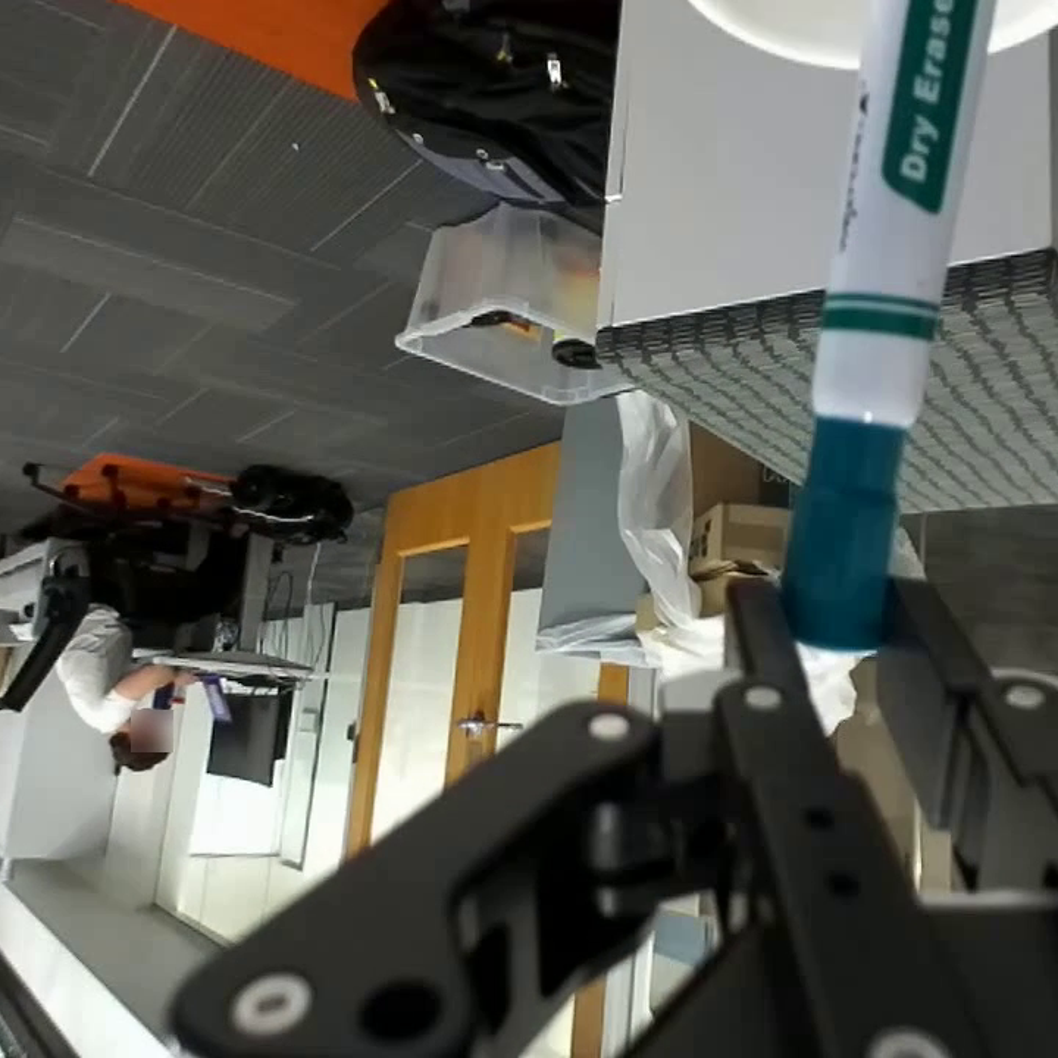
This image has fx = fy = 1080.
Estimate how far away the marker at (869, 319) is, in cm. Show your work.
True size ≈ 1.7 cm
Edge pixels: (822, 312), (936, 330)
Size in the image = sqrt((936 - 822)^2 + (330 - 312)^2) = 115 px
Depth = focal length * true size / size in the image = 1080 * 1.7 / 115 = 16.0 cm
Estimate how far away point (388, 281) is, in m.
2.50
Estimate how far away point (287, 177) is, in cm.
204.2
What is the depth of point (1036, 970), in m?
0.09
